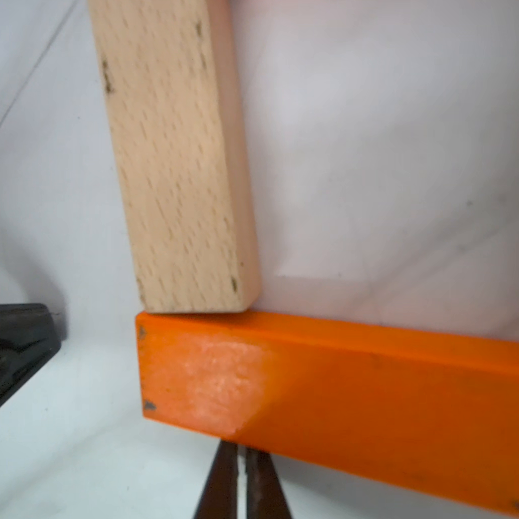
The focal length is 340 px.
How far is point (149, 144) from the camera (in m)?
0.076
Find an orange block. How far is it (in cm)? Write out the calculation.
Position in the image: (442, 414)
Edges: (328, 466), (365, 326)
Size in the image = sqrt((365 - 328)^2 + (466 - 326)^2) = 145 px
True size: about 3.1 cm
Distance = focal length * true size / size in the image = 340 * 3.1 / 145 = 7.3 cm
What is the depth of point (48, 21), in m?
0.095
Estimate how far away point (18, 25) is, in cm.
9.9
